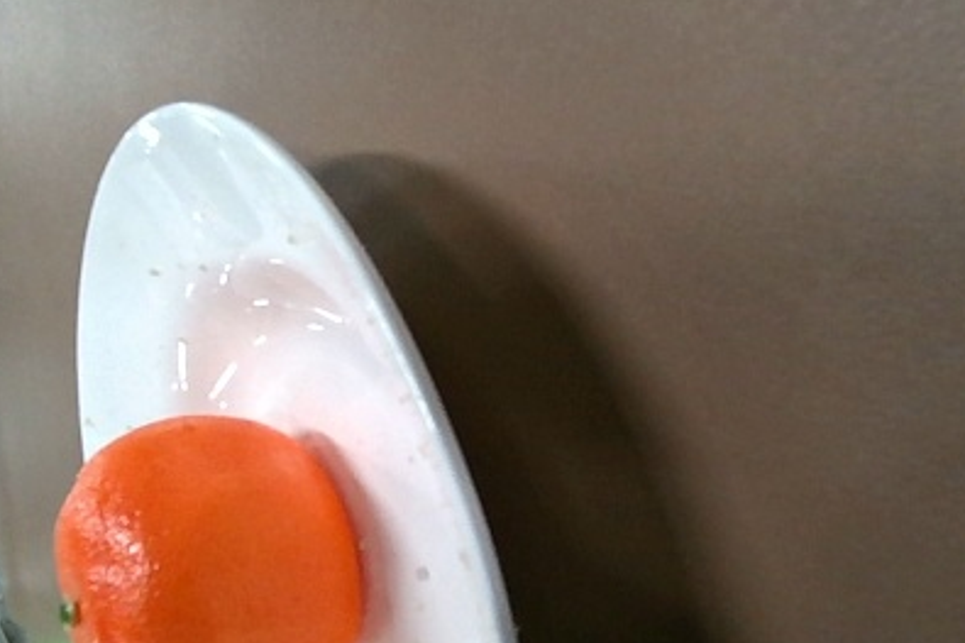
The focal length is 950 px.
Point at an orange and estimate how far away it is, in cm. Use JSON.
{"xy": [206, 541], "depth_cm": 19.1}
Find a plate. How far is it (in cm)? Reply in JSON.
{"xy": [233, 301], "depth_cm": 23.3}
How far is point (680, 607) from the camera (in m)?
0.148
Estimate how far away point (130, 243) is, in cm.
23.8
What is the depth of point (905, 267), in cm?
11.0
